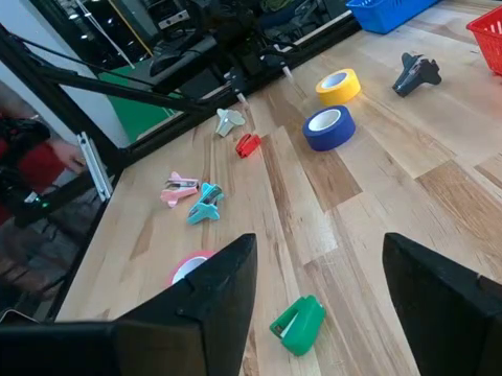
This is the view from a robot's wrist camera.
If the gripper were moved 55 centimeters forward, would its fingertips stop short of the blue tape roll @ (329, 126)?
No.
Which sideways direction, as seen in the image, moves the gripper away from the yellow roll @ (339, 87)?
Left.
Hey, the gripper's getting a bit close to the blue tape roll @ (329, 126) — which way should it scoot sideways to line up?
Right.
